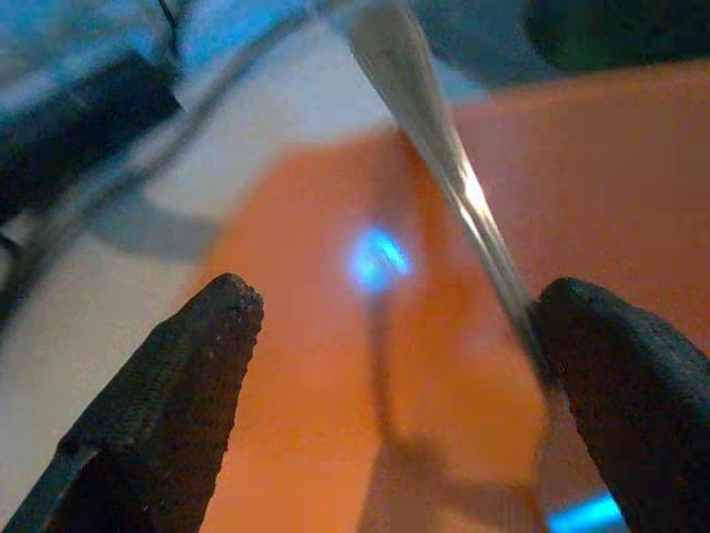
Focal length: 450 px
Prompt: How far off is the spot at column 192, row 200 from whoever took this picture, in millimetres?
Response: Estimated at 246 mm.

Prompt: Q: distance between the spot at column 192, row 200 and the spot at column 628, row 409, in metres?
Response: Approximately 0.229 m.

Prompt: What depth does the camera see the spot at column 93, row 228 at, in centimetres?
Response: 25.2 cm from the camera.

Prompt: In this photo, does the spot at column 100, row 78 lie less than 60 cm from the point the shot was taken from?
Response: yes

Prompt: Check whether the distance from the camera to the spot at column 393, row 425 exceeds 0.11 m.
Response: yes

